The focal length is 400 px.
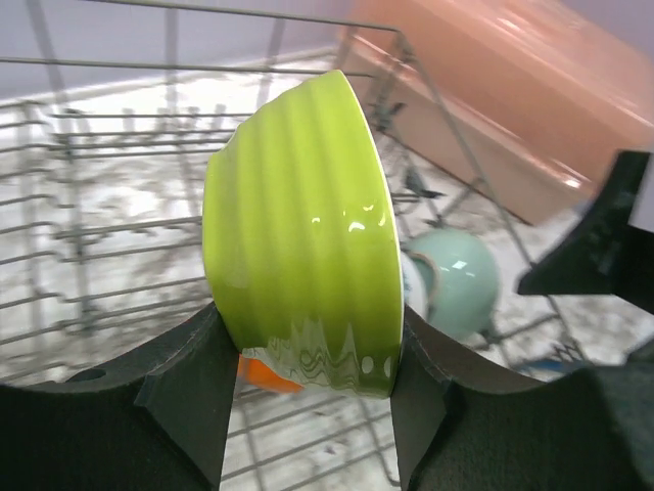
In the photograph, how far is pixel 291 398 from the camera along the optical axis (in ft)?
1.29

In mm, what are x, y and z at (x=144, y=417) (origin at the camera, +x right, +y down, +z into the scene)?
(-32, 29, 69)

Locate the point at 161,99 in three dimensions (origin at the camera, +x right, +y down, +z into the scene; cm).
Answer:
(-22.3, -19.9, 52.6)

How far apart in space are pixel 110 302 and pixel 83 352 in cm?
5.1

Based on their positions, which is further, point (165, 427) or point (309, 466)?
point (309, 466)

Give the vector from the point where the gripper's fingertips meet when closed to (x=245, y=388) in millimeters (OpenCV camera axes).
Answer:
(-75, 113, 234)

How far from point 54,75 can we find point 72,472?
1.815ft

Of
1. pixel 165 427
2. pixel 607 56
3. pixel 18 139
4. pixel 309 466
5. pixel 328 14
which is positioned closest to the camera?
pixel 165 427

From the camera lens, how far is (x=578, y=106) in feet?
1.55

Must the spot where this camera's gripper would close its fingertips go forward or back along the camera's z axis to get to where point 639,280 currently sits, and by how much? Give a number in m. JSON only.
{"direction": "forward", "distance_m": 0.116}

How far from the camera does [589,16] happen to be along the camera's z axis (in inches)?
23.21

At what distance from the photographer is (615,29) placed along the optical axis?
1.889ft

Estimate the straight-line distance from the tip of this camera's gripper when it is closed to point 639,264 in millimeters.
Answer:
244

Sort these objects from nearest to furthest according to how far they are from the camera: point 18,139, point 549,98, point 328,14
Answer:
1. point 18,139
2. point 549,98
3. point 328,14

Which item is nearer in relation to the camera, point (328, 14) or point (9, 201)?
point (9, 201)

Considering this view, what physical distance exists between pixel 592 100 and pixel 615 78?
0.208 ft

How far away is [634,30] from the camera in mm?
563

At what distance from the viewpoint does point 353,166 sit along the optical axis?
98 mm

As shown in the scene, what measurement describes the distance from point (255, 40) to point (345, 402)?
0.52 meters

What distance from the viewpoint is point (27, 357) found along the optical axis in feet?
1.12

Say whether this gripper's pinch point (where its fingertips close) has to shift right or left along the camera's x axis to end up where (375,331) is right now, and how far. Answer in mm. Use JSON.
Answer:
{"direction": "right", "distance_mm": 18}

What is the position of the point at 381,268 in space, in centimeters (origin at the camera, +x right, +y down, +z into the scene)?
(1.2, 0.4, 9.5)

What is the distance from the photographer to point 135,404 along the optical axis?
0.218 ft

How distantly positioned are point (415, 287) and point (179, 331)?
0.27 metres

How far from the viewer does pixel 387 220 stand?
94mm

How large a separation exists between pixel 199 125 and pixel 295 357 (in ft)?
1.59

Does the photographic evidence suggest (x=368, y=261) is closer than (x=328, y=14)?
Yes
